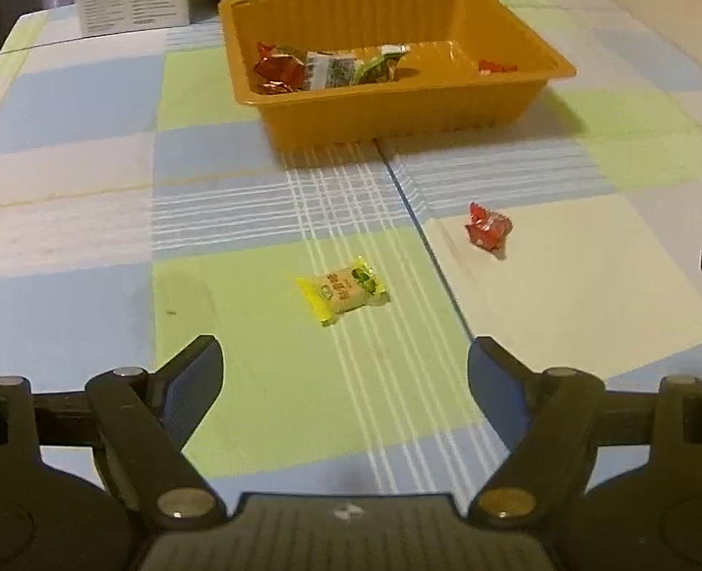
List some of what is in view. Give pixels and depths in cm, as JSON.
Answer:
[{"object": "orange tray", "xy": [405, 119], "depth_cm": 40.9}, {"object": "yellow snack", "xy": [342, 290], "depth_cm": 31.5}]

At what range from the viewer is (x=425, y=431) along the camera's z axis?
0.273 meters

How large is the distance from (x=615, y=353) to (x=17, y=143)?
488mm

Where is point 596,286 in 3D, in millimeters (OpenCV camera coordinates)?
(160, 4, 335)

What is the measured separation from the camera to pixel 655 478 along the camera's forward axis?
0.208 feet

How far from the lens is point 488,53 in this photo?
1.609 ft

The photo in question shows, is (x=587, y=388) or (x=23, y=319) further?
(x=23, y=319)

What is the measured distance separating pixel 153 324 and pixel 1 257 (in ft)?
0.437

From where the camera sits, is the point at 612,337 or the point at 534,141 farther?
the point at 534,141

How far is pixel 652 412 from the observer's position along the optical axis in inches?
3.35

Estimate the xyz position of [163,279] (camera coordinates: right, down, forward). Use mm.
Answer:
(-115, -2, 325)

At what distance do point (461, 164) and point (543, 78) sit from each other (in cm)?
9.3

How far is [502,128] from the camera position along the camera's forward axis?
1.452 feet

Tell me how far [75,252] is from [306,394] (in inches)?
7.20

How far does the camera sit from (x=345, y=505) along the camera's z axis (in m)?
0.065

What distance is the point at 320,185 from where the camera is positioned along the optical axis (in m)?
0.391

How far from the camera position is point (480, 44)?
0.498 meters

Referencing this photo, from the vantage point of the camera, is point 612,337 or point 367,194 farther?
point 367,194
